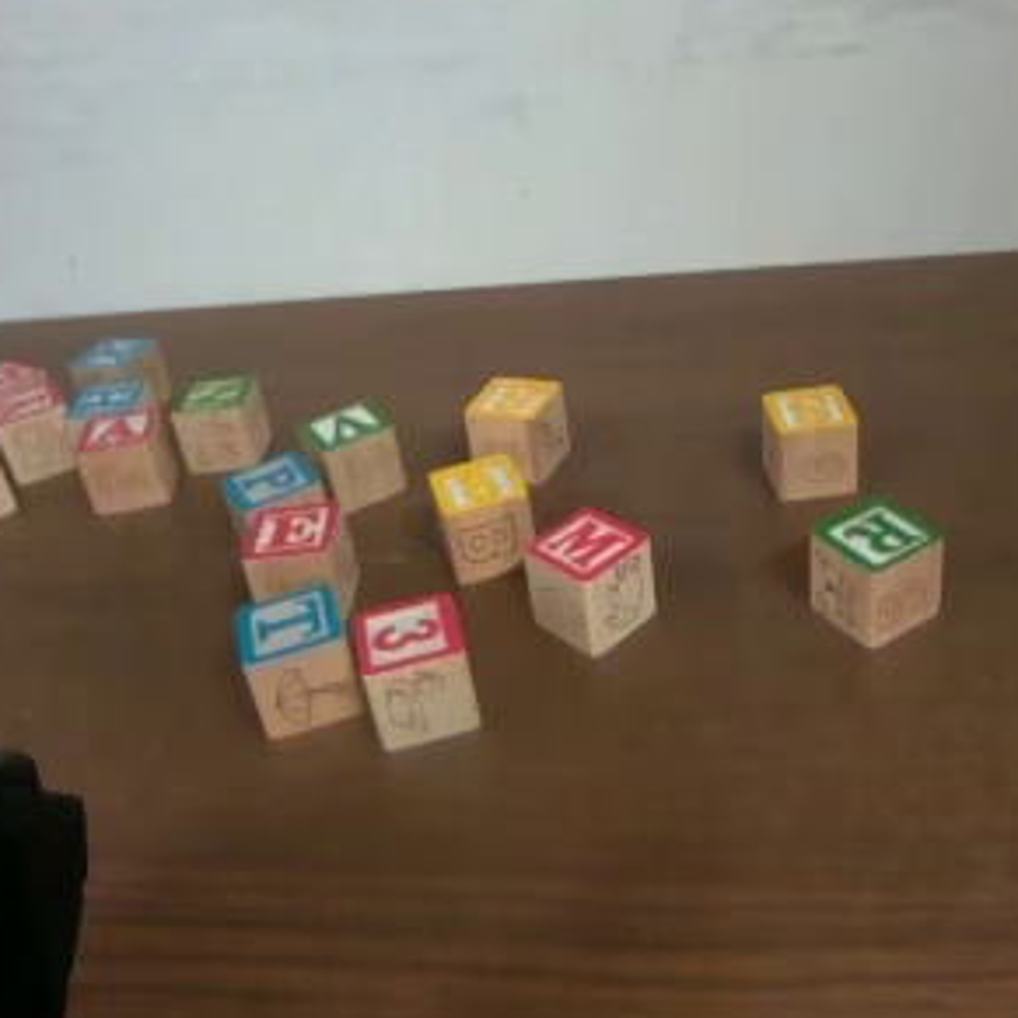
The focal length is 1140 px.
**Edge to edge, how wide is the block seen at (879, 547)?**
Around 3.9 cm across.

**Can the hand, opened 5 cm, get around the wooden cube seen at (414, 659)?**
yes

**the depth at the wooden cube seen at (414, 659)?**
Its depth is about 32.6 cm.

